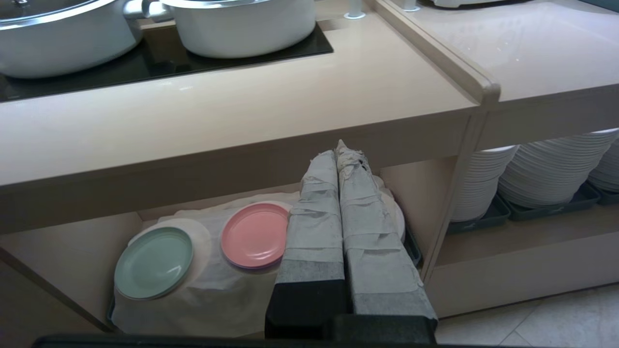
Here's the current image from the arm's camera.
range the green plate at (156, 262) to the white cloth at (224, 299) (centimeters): 20.1
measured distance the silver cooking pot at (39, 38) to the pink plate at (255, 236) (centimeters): 60.7
